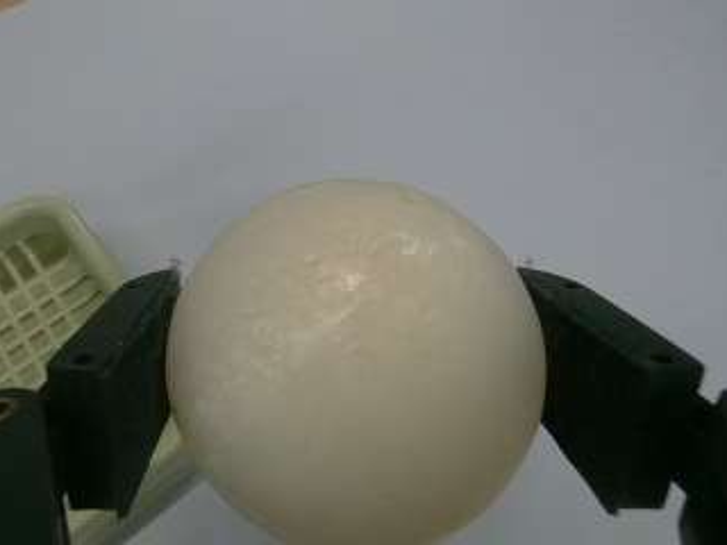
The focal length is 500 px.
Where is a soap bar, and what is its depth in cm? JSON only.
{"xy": [357, 366], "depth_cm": 7.1}
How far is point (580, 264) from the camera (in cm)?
21.3
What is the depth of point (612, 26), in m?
0.283
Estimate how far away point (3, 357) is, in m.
0.180
